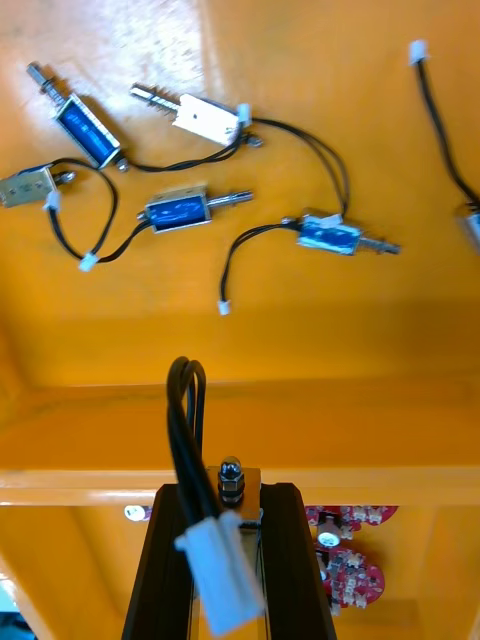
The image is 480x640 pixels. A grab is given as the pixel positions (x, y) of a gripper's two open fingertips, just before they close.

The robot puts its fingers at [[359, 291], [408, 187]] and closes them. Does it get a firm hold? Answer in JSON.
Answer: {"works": false, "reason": "misses"}

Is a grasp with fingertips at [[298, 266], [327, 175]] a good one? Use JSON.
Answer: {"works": true}

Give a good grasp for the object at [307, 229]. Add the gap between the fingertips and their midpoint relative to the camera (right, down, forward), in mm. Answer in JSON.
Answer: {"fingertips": [[300, 261], [327, 182]], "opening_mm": 42, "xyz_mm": [42, -44, 198]}

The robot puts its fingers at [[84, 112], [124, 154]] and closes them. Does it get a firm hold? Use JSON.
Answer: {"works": false, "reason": "too_narrow"}

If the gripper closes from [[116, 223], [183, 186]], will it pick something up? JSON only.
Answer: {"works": false, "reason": "misses"}

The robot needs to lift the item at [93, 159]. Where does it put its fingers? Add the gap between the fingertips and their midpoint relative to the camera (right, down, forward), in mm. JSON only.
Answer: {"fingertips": [[22, 119], [176, 156]], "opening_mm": 75, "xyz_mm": [-63, -82, 187]}

